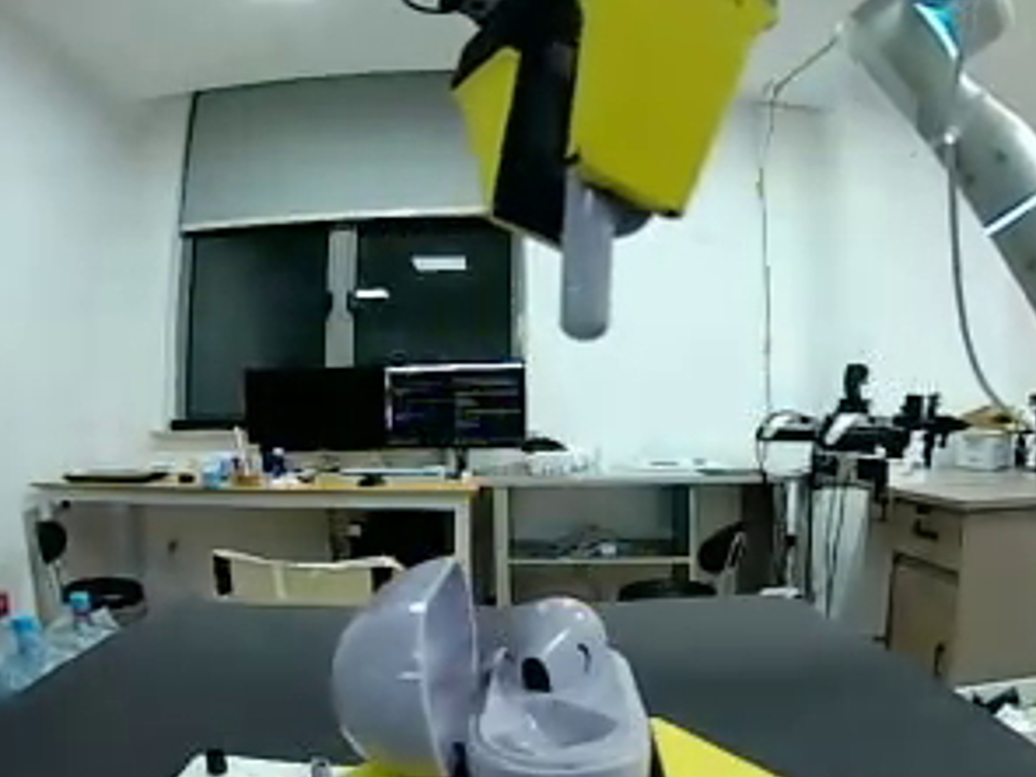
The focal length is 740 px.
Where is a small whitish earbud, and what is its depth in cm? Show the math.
Location: (589, 260)
Endpoints: (596, 339), (606, 192)
Apparent size = √((606 − 596)² + (339 − 192)²) = 147 px
Physical size ≈ 2.1 cm
Distance from the camera = focal length × physical size / apparent size = 740 × 2.1 / 147 = 10.6 cm
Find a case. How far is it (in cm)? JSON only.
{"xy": [526, 733], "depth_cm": 9.4}
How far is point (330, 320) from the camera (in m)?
3.04
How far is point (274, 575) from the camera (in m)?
1.51
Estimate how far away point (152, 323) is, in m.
2.91
